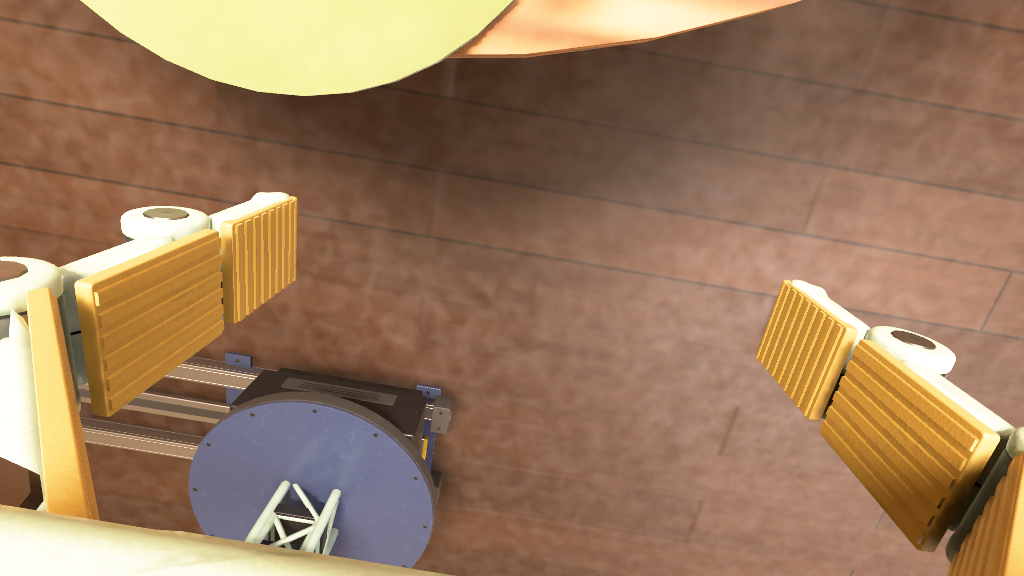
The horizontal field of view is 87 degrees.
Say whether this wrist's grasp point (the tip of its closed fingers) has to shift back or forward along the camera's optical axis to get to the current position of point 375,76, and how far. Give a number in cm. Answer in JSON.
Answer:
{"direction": "forward", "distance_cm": 12.1}

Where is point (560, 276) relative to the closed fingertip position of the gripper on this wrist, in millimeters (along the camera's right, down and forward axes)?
(96, -21, 954)

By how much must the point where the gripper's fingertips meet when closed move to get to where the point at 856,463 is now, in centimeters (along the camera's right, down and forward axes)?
(8.3, 5.0, -5.8)

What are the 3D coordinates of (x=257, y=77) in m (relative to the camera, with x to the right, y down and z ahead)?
(-0.153, -0.126, 0.323)

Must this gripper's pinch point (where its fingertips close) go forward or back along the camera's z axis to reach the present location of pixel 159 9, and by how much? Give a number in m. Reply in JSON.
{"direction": "forward", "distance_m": 0.111}

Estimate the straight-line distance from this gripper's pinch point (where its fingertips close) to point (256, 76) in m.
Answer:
0.238

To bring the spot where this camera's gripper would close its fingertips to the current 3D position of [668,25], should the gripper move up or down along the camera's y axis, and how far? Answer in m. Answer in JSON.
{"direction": "up", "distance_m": 0.149}

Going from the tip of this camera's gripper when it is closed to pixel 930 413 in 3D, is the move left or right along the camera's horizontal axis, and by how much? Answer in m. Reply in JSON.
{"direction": "right", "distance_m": 0.087}

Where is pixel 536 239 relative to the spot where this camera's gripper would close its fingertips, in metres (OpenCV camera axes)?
(0.043, -0.098, 0.928)

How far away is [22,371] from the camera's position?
0.079 meters

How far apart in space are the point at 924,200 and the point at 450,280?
0.970m

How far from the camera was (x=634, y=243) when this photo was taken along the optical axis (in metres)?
1.122

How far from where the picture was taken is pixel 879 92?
1001 millimetres

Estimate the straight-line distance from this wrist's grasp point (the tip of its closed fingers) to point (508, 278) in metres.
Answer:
0.961

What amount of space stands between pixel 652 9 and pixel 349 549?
3.741 feet

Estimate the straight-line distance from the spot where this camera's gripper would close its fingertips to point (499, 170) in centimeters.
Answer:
91.1

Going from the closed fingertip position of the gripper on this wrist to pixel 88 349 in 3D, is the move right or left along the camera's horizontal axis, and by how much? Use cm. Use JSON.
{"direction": "left", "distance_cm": 9.6}

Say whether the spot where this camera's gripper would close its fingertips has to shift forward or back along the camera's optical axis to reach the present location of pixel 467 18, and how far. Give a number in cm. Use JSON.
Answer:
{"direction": "forward", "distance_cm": 10.7}

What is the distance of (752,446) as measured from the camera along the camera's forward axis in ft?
4.220

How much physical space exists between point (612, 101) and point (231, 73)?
82.1cm
